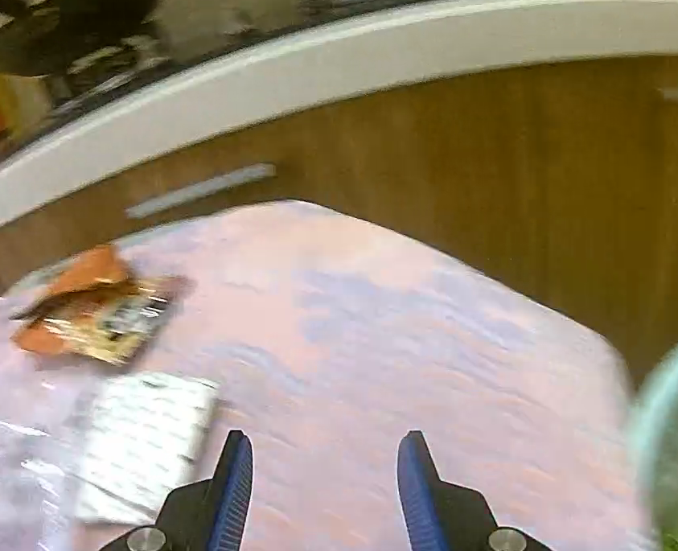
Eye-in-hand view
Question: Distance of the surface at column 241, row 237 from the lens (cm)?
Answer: 33.8

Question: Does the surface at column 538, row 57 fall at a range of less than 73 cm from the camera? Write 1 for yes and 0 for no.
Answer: 1

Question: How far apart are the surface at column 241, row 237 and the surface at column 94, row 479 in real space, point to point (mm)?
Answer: 191

